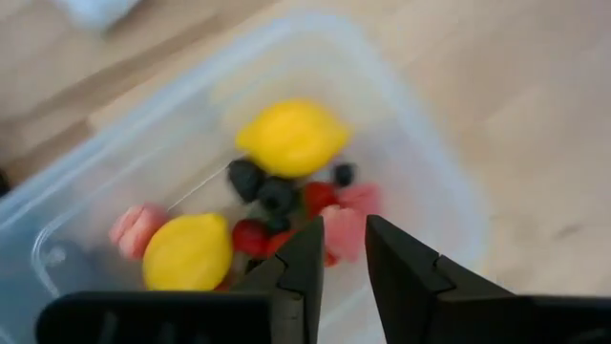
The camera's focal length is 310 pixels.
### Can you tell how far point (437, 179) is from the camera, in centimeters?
21.1

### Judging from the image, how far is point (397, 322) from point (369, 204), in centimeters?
11.3

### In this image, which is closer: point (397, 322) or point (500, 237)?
point (397, 322)

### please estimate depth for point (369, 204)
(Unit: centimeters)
18.6

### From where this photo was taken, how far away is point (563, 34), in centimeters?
22.2

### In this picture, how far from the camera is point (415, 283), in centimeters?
6.5

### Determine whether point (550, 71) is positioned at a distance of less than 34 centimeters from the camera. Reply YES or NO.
YES

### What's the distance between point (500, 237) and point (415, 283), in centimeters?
18.7

